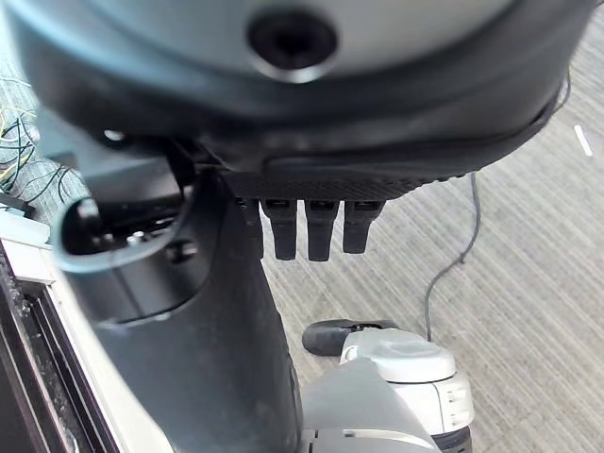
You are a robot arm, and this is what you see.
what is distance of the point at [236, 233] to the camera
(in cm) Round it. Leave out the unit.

7

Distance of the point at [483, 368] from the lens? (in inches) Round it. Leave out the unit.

22

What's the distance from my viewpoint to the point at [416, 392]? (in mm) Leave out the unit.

251

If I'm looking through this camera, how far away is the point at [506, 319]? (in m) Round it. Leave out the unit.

0.56

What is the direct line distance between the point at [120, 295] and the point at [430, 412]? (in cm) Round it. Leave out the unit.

28

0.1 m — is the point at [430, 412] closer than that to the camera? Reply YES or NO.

NO

